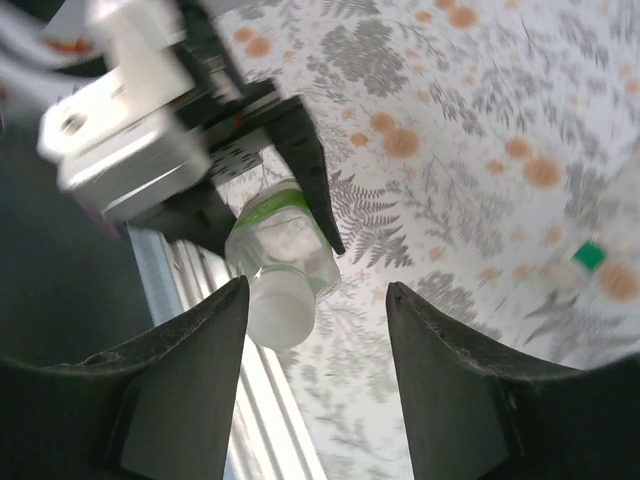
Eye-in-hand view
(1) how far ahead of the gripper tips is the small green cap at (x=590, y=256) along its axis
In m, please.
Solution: About 0.158 m along the axis.
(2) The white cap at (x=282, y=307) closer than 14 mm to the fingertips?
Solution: No
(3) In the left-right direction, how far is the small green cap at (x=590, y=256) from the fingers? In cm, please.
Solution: 27.0 cm to the right to line up with the small green cap at (x=590, y=256).
